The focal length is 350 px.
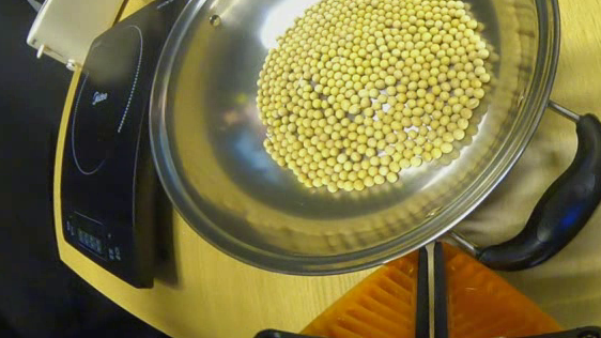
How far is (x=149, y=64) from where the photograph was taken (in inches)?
12.92

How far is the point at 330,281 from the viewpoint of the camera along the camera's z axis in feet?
0.728

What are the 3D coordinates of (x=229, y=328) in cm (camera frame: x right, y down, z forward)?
(-7.2, 15.2, 26.9)

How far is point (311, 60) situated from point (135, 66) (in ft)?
0.743

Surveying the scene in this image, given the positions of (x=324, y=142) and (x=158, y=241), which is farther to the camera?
(x=158, y=241)

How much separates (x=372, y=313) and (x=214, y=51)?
230 millimetres

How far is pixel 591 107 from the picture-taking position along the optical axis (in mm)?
145

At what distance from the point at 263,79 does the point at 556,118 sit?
0.196 m

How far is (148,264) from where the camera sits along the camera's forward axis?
302mm

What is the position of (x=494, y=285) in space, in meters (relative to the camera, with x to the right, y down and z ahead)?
(0.062, 0.047, 0.101)

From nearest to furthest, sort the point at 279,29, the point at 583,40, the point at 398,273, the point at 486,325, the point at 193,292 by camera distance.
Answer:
the point at 486,325 < the point at 398,273 < the point at 583,40 < the point at 279,29 < the point at 193,292

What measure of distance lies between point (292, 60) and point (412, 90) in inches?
3.60

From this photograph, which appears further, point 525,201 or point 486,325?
point 525,201

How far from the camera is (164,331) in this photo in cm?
32.5

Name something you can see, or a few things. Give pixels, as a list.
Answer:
- steel pot (354, 81)
- black induction cooktop (106, 142)

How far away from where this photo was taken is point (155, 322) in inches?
13.17

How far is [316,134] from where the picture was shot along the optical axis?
216 mm

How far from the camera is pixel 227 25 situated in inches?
9.84
